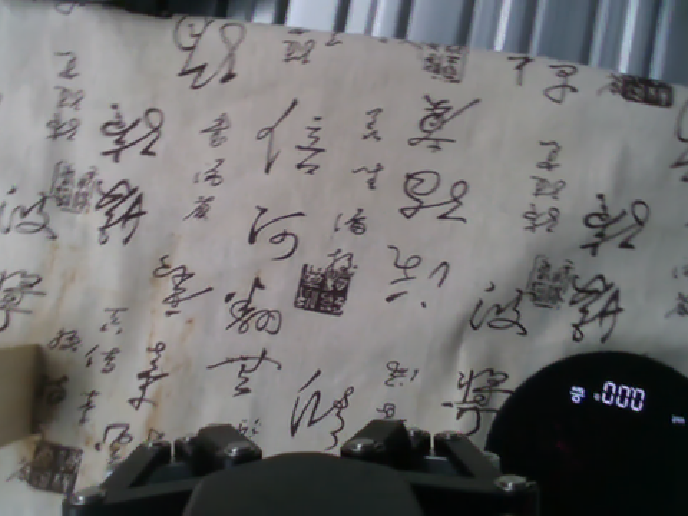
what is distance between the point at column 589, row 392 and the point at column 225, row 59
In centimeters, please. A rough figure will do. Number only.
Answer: 29
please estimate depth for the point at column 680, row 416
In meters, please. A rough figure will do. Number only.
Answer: 0.38
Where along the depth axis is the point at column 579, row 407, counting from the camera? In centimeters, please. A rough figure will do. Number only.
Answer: 38
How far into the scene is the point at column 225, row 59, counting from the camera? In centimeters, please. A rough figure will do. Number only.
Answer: 40
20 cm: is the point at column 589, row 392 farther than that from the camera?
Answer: Yes
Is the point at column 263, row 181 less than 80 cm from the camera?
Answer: Yes
